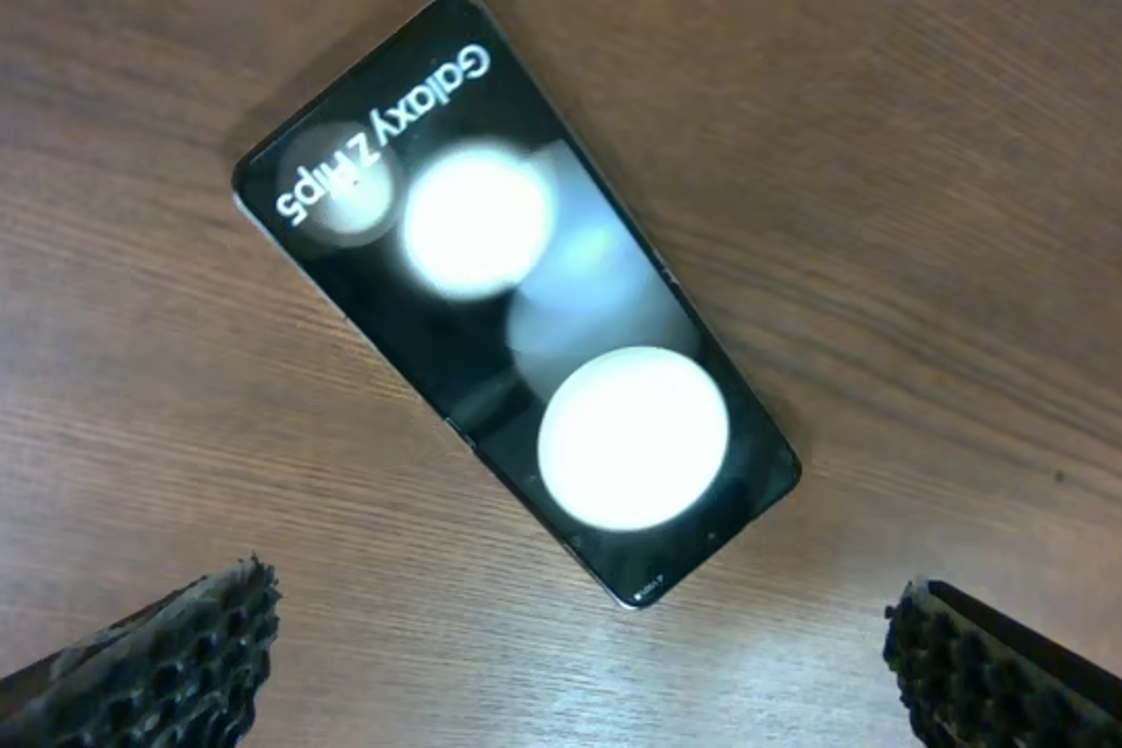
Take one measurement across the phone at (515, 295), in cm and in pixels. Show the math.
Real size ≈ 16.3 cm
Edges: (339, 80), (720, 544)
Size in the image = sqrt((720 - 339)^2 + (544 - 80)^2) = 600 px
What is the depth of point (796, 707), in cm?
24.8
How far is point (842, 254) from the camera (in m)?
0.200
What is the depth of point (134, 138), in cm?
14.9
